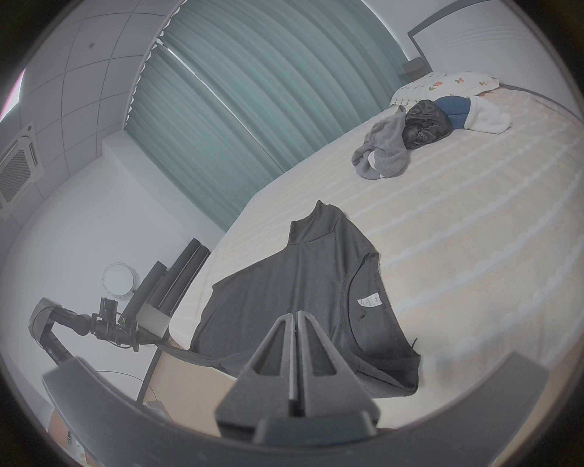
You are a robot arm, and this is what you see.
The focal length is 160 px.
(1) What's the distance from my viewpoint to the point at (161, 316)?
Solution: 5.5 feet.
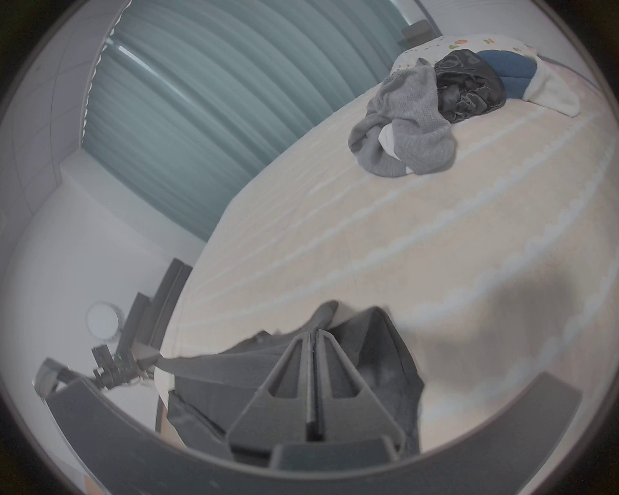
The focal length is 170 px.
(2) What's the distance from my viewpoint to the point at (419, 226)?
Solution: 0.5 feet.
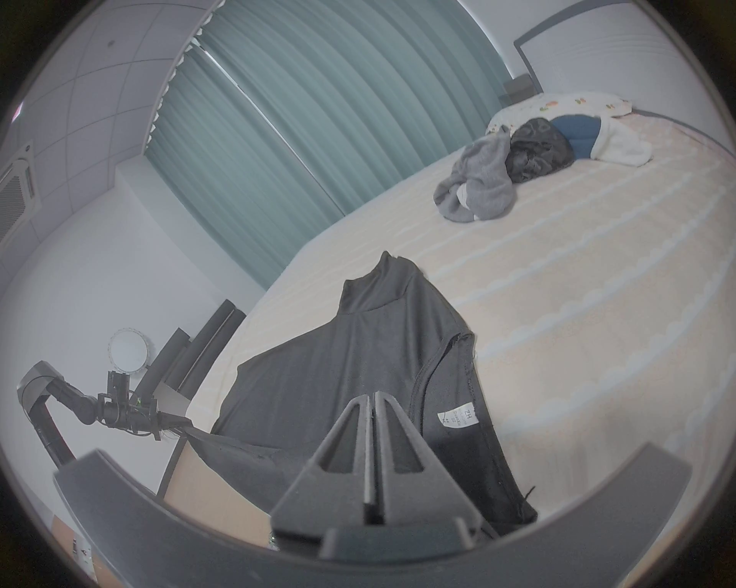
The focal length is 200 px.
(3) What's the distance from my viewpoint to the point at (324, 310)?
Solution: 1.5 feet.
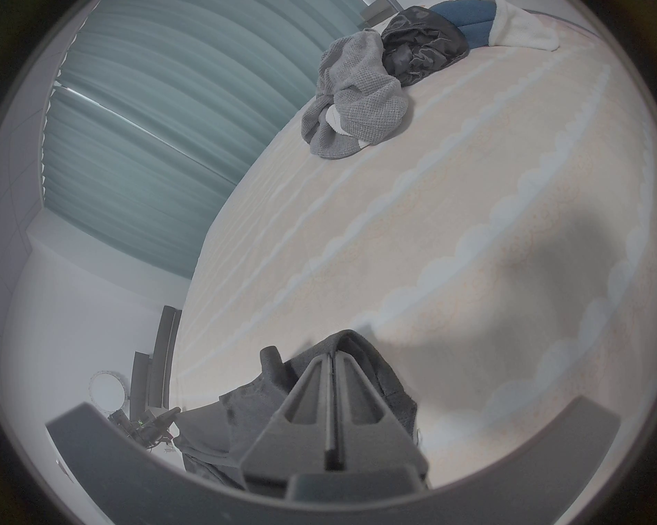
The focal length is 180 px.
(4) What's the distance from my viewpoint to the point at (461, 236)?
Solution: 0.3 feet.
